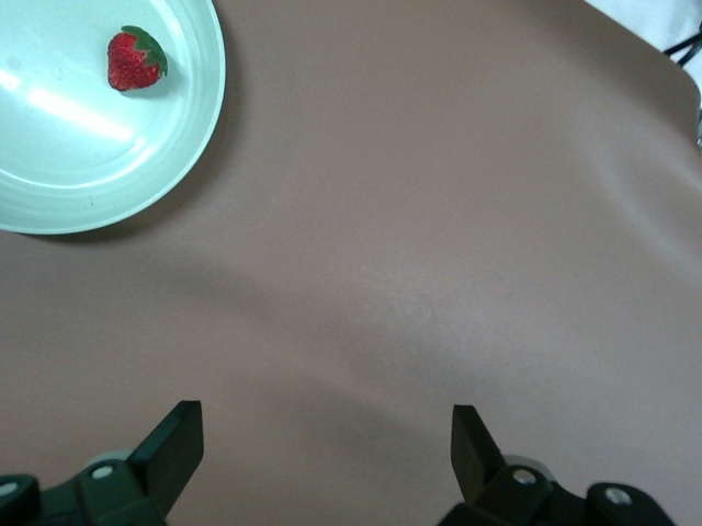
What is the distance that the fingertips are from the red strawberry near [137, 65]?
around 23.1 cm

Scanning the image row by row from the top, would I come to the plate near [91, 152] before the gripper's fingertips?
yes

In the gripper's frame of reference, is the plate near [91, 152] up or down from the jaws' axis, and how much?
up 12.4 cm

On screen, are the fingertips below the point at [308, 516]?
no

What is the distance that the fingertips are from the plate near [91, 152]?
around 22.4 cm

